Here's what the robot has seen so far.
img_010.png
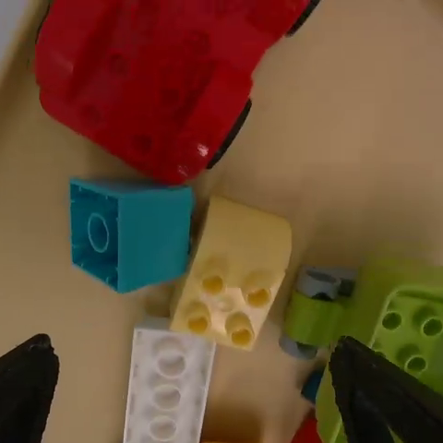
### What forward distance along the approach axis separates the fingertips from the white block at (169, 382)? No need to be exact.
4 centimeters.

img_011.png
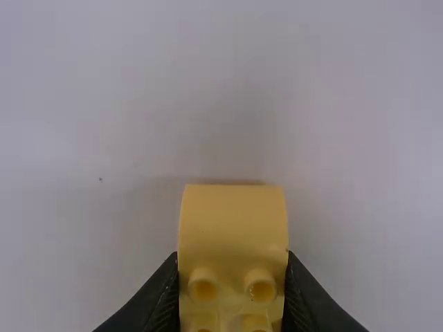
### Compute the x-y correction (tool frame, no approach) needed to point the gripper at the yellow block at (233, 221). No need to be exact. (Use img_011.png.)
Right 0 centimeters / up 2 centimeters.

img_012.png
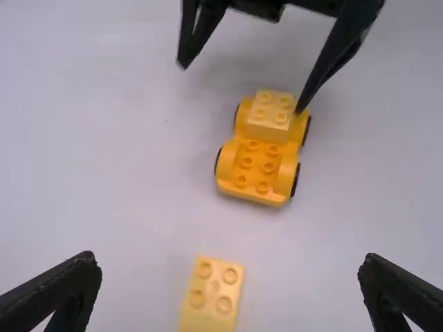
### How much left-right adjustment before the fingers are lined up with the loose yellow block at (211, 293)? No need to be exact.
Left 1 centimeter.

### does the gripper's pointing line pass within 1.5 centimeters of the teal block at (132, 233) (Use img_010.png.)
Nope.

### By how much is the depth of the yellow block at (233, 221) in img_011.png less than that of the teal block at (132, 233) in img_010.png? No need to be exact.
3 centimeters.

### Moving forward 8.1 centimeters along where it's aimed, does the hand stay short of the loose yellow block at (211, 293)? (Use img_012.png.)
Nope.

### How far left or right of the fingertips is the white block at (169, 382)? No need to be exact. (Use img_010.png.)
Left 1 centimeter.

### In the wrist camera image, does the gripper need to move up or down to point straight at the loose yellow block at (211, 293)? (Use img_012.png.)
Down.

